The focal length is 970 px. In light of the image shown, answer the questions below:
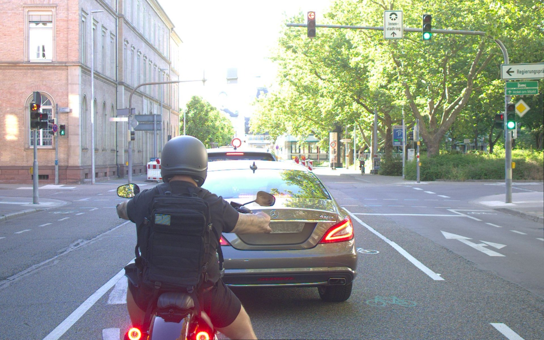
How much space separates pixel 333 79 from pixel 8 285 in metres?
66.1

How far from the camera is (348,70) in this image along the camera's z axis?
70439 mm

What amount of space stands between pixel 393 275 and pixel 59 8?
3904 centimetres

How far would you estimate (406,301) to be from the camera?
10.1 m

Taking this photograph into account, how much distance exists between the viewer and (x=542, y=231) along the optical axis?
795 inches

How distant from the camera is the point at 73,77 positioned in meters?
48.4

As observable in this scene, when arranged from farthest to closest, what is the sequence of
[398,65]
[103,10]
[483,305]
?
[398,65], [103,10], [483,305]

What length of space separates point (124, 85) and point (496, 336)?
53310 millimetres

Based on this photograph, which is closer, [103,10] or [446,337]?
[446,337]

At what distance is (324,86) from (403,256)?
6151 cm

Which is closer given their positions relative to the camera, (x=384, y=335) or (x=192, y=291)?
(x=192, y=291)

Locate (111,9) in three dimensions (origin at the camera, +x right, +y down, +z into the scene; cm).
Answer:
(-794, -778, 4845)

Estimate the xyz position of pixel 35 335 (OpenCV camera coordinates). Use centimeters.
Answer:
(-202, 145, 836)

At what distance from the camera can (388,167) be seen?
241 feet

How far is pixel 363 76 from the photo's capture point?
229 ft

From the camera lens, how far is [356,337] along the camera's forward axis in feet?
27.0

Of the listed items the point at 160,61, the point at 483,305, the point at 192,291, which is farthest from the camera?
the point at 160,61

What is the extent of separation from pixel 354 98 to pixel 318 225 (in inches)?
2747

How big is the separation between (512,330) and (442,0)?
150 ft

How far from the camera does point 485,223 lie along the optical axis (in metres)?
22.1

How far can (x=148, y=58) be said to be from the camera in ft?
229

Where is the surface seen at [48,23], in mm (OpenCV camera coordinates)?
(-11181, -7138, 48907)
